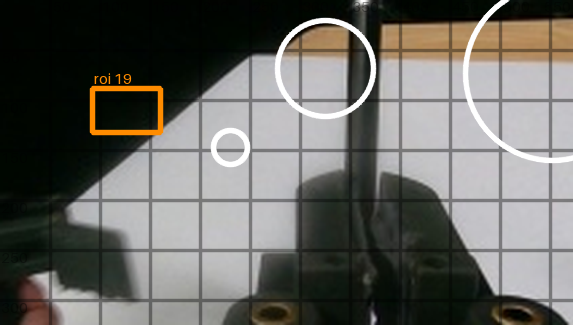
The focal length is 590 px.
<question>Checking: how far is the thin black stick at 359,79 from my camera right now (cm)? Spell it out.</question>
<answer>Ten centimetres.</answer>
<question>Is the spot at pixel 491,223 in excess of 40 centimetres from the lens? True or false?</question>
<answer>False.</answer>
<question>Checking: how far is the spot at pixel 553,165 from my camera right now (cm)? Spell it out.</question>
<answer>Thirty-four centimetres.</answer>
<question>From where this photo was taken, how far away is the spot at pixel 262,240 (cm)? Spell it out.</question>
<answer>Forty centimetres.</answer>
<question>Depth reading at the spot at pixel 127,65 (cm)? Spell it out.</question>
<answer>One hundred twenty-two centimetres.</answer>
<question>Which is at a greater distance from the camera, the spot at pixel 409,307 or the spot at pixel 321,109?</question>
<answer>The spot at pixel 321,109.</answer>
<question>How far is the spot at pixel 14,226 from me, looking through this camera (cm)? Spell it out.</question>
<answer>Twenty-one centimetres.</answer>
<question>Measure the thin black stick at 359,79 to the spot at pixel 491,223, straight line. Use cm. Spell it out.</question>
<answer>Twenty-six centimetres.</answer>
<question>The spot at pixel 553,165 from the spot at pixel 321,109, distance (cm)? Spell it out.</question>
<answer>Twenty-two centimetres.</answer>
